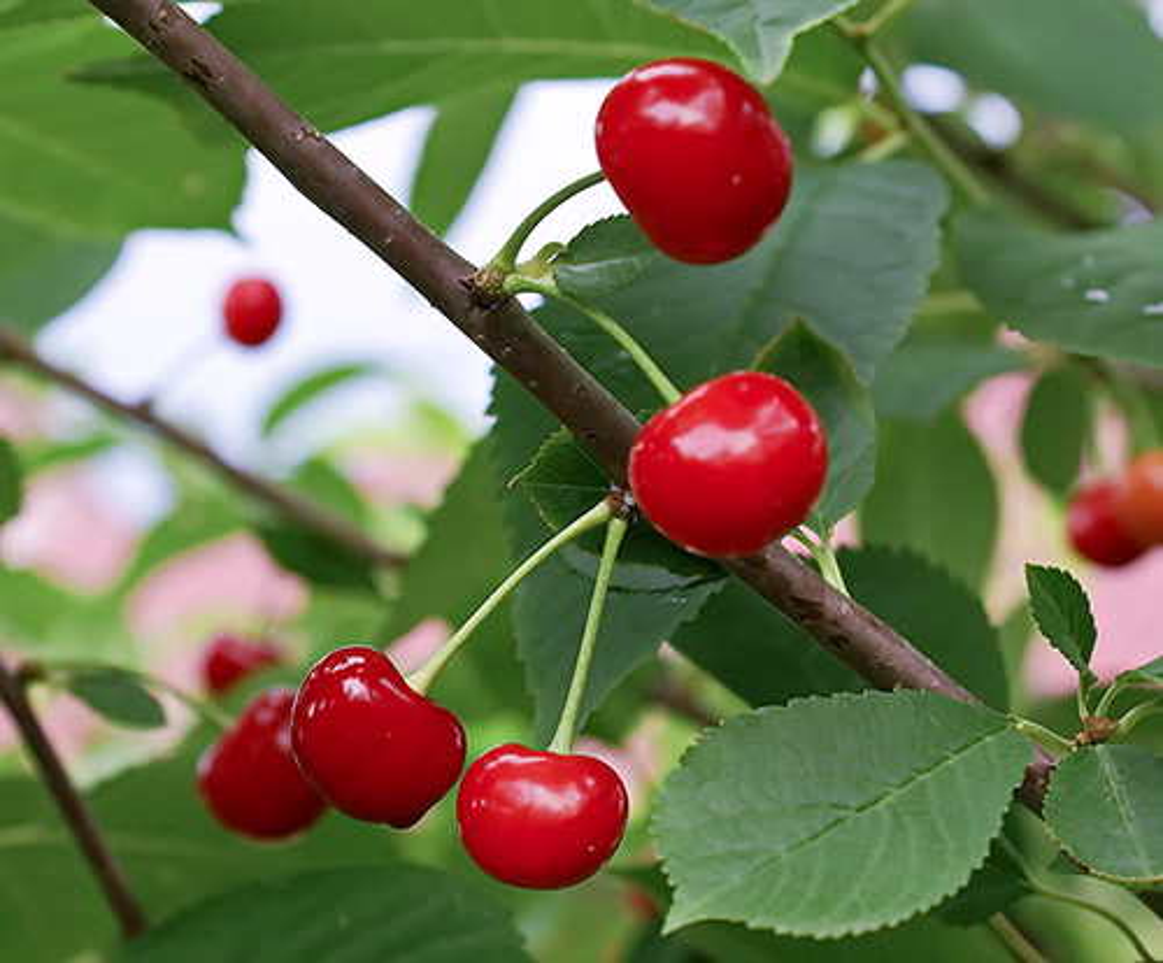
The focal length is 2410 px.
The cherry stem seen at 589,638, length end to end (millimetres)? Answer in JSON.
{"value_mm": 24}
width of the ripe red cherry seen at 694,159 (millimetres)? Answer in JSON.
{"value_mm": 19}
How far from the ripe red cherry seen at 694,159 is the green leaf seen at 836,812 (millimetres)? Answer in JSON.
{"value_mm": 62}
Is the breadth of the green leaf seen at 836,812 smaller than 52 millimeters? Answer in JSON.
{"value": true}
